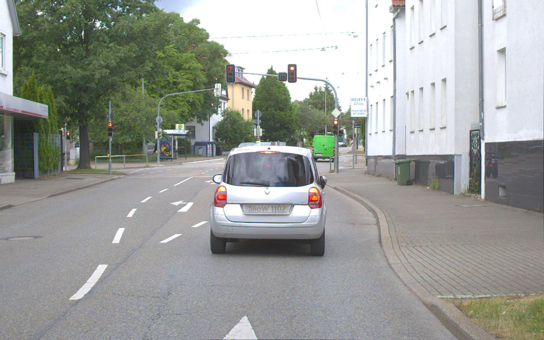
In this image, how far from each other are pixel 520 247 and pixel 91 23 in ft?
143

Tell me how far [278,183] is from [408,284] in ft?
8.94

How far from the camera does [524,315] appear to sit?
8.56 metres

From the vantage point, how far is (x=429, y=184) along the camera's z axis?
33.8 metres

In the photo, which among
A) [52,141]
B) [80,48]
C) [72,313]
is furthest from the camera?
[80,48]

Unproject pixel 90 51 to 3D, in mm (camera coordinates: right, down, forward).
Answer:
(-10346, -6572, 55832)

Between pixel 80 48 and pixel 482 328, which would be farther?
pixel 80 48

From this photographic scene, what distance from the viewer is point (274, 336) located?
8013mm

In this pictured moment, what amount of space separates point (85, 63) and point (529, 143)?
3857 centimetres

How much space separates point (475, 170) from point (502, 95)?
3.80 metres

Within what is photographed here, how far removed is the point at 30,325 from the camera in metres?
8.33

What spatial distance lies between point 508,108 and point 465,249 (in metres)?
9.52

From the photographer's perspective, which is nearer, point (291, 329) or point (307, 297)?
point (291, 329)

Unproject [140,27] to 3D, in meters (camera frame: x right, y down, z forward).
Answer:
(-7.49, -7.98, 55.99)

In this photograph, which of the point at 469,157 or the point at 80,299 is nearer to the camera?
the point at 80,299

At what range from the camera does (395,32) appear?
42.7 meters

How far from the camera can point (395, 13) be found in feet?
141

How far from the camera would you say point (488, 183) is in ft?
87.1

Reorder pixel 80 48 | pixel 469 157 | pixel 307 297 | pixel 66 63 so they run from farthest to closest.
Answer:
pixel 80 48, pixel 66 63, pixel 469 157, pixel 307 297

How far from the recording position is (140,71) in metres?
55.3

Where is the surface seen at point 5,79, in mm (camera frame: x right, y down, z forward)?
(-10281, -3374, 37752)

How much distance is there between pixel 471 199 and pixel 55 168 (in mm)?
25566

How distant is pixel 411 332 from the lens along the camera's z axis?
8.24 metres
